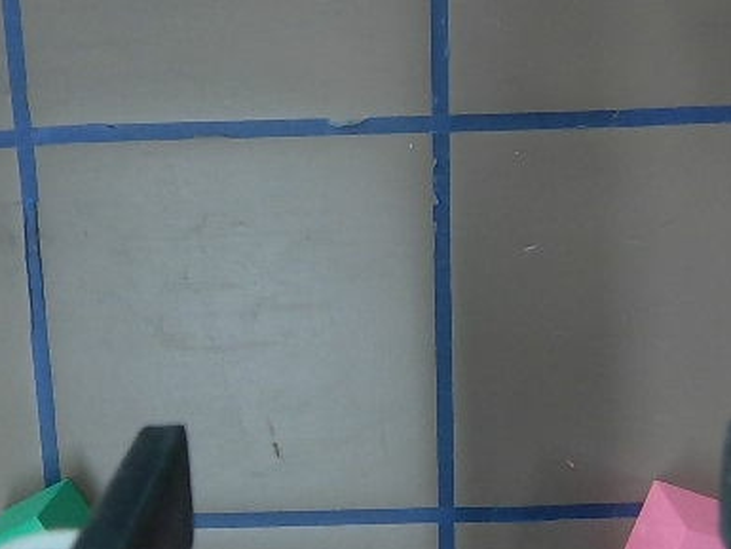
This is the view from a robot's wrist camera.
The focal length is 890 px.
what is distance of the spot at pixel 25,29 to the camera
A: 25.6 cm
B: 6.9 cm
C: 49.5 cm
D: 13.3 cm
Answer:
C
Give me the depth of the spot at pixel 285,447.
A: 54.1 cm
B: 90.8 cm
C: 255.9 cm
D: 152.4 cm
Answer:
A
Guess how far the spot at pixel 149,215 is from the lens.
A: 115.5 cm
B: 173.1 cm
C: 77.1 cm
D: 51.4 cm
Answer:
D
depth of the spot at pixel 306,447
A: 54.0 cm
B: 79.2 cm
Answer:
A
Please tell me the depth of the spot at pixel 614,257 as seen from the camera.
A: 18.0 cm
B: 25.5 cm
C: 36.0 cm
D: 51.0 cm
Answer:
D
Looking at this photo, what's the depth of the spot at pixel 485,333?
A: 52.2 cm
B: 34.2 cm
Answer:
A
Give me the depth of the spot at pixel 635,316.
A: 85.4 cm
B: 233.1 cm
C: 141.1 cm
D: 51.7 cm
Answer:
D
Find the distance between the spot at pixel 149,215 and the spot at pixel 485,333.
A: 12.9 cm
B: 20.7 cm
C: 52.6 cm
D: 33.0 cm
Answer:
B
